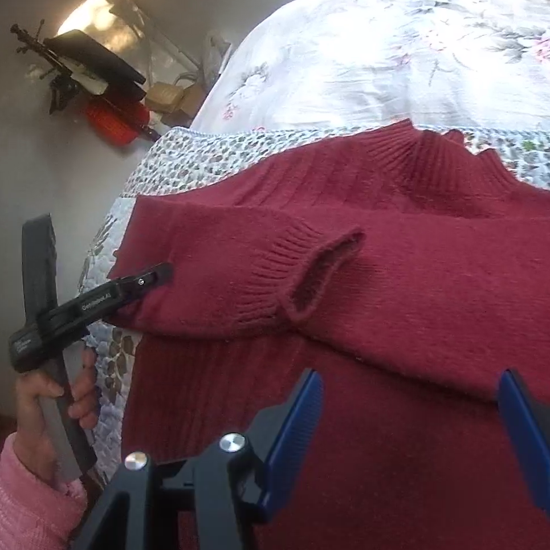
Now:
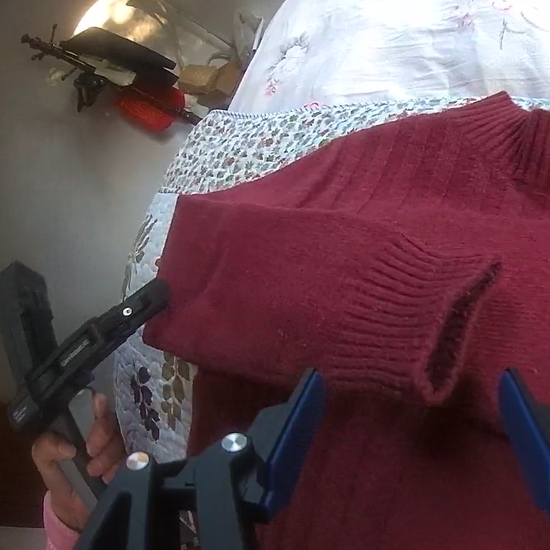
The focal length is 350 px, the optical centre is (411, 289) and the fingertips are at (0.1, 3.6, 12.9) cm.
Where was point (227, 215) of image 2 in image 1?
[178, 213]
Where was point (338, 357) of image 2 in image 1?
[242, 305]
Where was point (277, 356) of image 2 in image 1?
[201, 311]
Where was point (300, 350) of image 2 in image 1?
[217, 303]
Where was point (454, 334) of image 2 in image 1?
[318, 278]
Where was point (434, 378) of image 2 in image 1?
[298, 303]
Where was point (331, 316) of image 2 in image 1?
[241, 276]
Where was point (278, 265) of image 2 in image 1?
[212, 247]
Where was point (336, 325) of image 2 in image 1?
[244, 282]
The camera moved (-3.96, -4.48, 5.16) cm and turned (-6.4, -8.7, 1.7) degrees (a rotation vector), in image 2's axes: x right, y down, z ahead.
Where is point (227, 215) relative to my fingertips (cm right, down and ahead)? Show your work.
Match in image 1: (178, 213)
Lens distortion: too large to triangulate
Depth ≈ 24.1 cm
Right of the camera ≈ -14.3 cm
Down from the camera ≈ -5.8 cm
From the fingertips = (right, down, depth) − fingertips = (-14.3, -5.8, 24.1) − (0.1, 3.6, 12.9) = (-14.4, -9.4, 11.2) cm
Is that point where the fingertips would close? no
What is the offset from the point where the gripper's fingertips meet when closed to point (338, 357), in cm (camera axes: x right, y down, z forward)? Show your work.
Match in image 1: (242, 305)
Lens distortion: significant, but it mostly cancels in the depth
With the camera's turn undone = (242, 305) rotated by (6.4, 8.7, -1.7) degrees = (303, 270)
Shift in y = 270 − 357 = -87 px
Pixels from centre = 270 − 289 = -19 px
Depth = (focal length × move down − pixels from centre × move ahead) ÷ shift = (350 × (-4.48) − (-19) × 5.16) ÷ (-87) = (-1568 − (-98.04)) ÷ (-87) = -1469.96 ÷ (-87) = 16.9 cm
Right of the camera = (x − centre x) × depth ÷ focal length = (338 − 411) × 16.9 ÷ 350 = -3.5 cm
Down from the camera = (y − centre y) × depth ÷ focal length = (357 − 289) × 16.9 ÷ 350 = 3.3 cm
From the fingertips = (right, down, depth) − fingertips = (-3.5, 3.3, 16.9) − (0.1, 3.6, 12.9) = (-3.6, -0.3, 4.0) cm
Is that point where the fingertips would close? no
